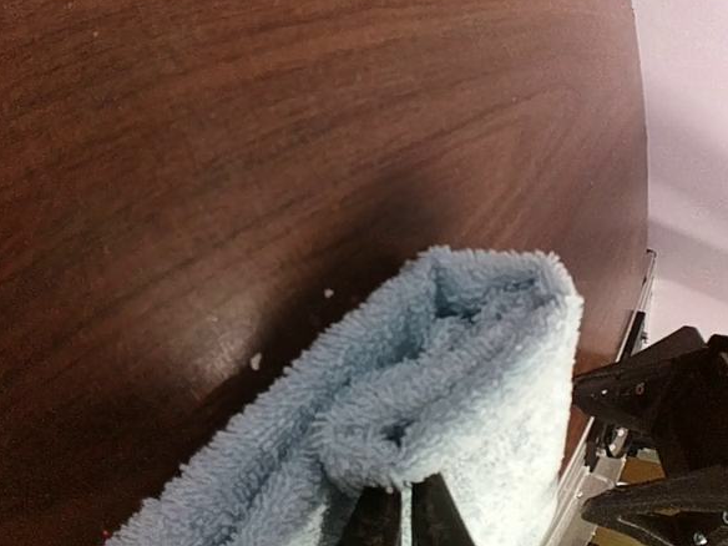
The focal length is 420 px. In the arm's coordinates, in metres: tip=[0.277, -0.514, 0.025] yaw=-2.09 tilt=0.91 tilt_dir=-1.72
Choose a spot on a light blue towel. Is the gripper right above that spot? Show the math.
Light blue towel: at (443, 378)
Going straight down, the gripper lands at: (359, 454)
Gap right in the image ≈ -0.003 m
Gap up in the image ≈ 0.032 m
Image right, in the arm's axes = (cos(yaw), sin(yaw)) = (cos(-2.09), sin(-2.09)) = (-0.496, -0.868)
Image up, in the arm's axes = (-sin(yaw), cos(yaw)) = (0.868, -0.496)
Move = gap right × image right + gap up × image up = -0.003 × (-0.496, -0.868) + 0.032 × (0.868, -0.496) = (0.029, -0.013) m
New position = tip + move = (0.277, -0.514) + (0.029, -0.013) = (0.306, -0.527) m
Length of the move = √(0.029² + (-0.013)²) = 0.032 m
Lined up (within 0.02 m)? 0.032 ≥ 0.02, so no
